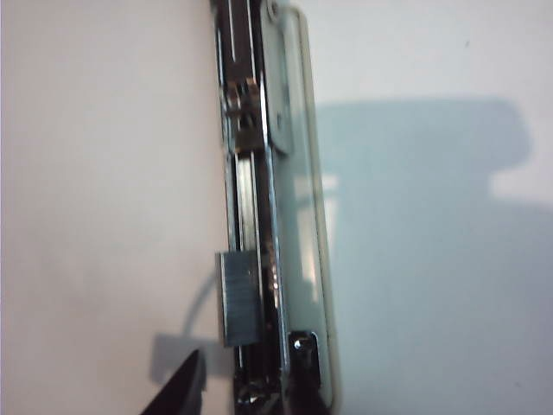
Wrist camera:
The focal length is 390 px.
the depth at the spot at (x=79, y=399) (metres)? Digits only.
0.180
I'd like the distance from the camera to the spot at (x=388, y=181). Use metres. Digits only.
0.149
The spot at (x=388, y=181) and the spot at (x=433, y=296): distance (metres)? Digits only.
0.045
Can you measure the spot at (x=462, y=66) to the spot at (x=79, y=399) (metres)? Digits only.
0.214
If you stretched a string from the spot at (x=330, y=41) straight to the spot at (x=471, y=284), how long would it be (metres)? Digits only.
0.106
Estimate the camera's range to the spot at (x=471, y=284). Use metres. Digits only.
0.140
What's the depth of the spot at (x=433, y=296) in this frame (metres)? Digits only.
0.143
Estimate how far from the lens the spot at (x=330, y=41) is. Use metres. Digits only.
0.157
